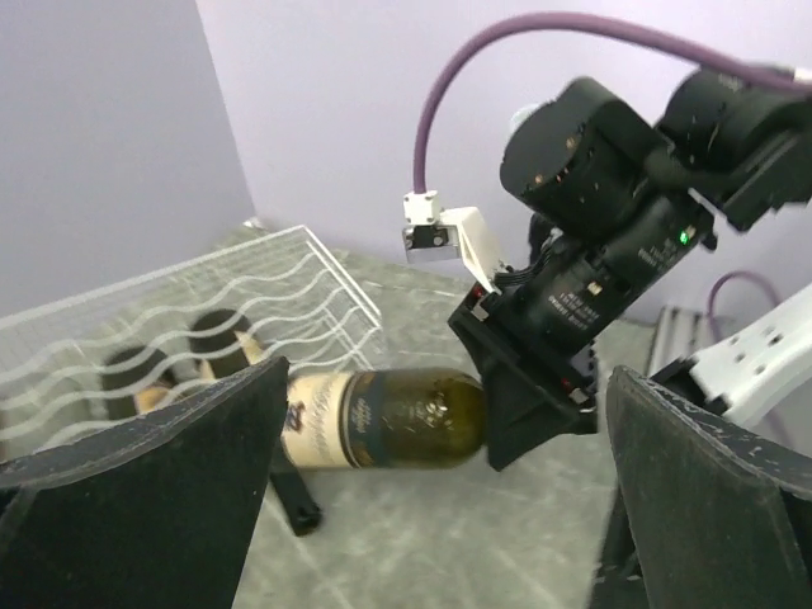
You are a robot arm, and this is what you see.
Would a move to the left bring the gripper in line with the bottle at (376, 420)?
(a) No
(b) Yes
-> b
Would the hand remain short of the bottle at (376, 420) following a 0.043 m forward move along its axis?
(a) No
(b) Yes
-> b
